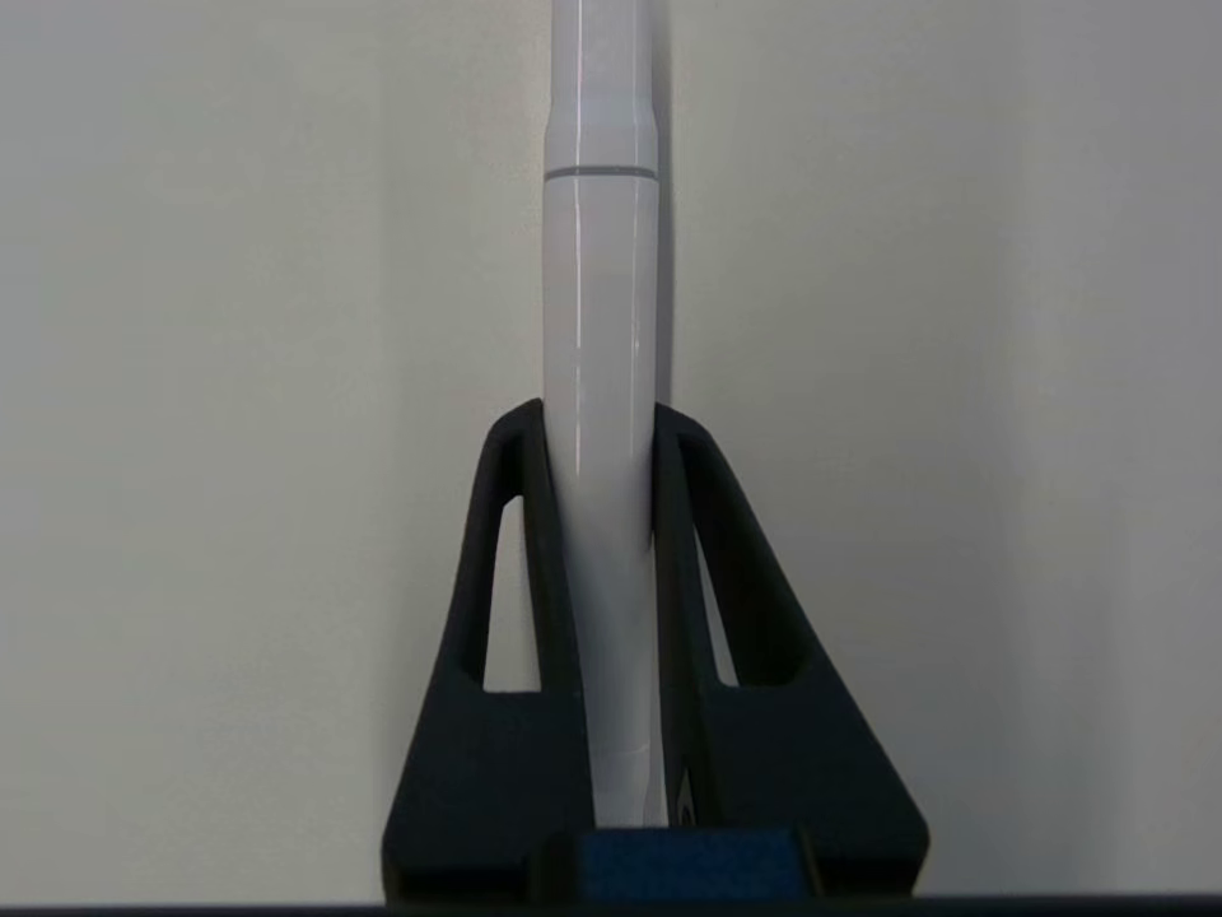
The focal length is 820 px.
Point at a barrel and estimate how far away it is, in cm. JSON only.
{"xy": [600, 292], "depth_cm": 11.9}
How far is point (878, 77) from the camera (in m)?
0.13
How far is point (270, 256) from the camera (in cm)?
15.0
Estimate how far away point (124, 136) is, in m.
0.16
